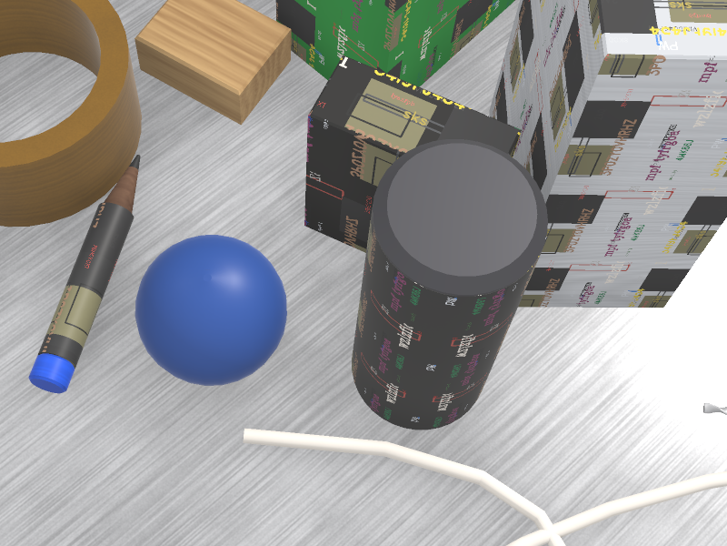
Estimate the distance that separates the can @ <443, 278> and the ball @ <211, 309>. 0.109 metres
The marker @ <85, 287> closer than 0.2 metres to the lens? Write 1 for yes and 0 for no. 0
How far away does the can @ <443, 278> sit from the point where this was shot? 0.351 metres
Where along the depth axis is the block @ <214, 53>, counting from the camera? 0.510 metres
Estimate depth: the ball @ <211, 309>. 0.428 metres
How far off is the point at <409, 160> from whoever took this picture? 0.366 metres
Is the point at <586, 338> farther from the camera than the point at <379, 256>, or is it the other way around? the point at <586, 338>
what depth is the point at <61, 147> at 0.460 metres
